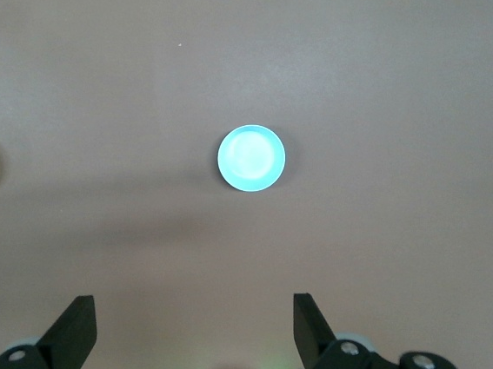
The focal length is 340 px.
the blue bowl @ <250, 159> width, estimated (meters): 0.125
